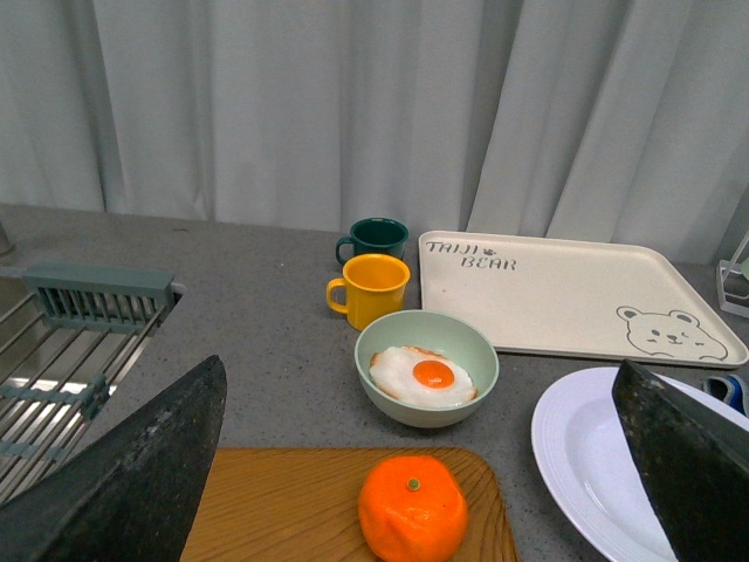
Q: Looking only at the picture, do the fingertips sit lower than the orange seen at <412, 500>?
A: No.
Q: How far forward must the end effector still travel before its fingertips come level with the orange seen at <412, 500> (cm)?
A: Roughly 11.2 cm.
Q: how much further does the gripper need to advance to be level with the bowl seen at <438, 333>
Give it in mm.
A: 322 mm or so.
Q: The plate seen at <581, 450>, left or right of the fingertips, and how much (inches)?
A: About 6.8 in right, I think.
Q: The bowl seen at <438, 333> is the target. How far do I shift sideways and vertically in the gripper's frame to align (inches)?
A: Shift 2.3 in right and 8.6 in down.
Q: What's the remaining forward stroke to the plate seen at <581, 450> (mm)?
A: Estimated 204 mm.
